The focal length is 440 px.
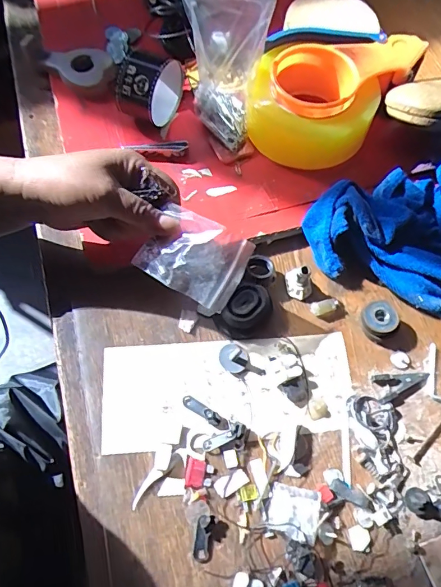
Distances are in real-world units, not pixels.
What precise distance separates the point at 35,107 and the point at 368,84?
1.094 feet

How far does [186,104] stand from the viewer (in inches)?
17.71

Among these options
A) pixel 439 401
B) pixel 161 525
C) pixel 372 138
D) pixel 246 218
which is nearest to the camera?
pixel 161 525

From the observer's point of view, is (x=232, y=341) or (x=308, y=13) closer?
(x=232, y=341)

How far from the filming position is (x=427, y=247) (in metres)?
0.381

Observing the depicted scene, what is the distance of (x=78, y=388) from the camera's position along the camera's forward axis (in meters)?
0.341

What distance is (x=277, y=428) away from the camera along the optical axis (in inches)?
13.35

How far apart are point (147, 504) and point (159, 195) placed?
22.3cm

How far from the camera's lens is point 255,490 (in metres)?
0.317

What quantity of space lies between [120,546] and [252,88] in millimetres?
401

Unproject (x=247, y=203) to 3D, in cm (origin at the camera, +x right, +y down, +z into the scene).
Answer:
(2.5, -8.3, 40.5)

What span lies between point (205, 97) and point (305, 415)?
1.033 feet

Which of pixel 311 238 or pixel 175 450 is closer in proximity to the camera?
pixel 175 450

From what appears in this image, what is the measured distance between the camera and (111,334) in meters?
0.359

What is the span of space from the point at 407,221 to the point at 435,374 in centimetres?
12.8

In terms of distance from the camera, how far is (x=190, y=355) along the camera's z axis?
354 millimetres

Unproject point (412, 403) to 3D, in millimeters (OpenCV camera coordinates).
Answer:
(152, 88, 349)

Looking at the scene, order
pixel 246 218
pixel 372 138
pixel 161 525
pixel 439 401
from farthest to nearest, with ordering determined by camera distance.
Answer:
pixel 372 138, pixel 246 218, pixel 439 401, pixel 161 525

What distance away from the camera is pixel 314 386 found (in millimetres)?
354

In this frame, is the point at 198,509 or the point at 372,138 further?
the point at 372,138

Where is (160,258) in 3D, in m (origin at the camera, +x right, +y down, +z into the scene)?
(-0.045, -0.026, 0.326)

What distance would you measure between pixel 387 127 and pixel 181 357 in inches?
12.00

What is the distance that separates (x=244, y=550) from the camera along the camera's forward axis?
302 mm
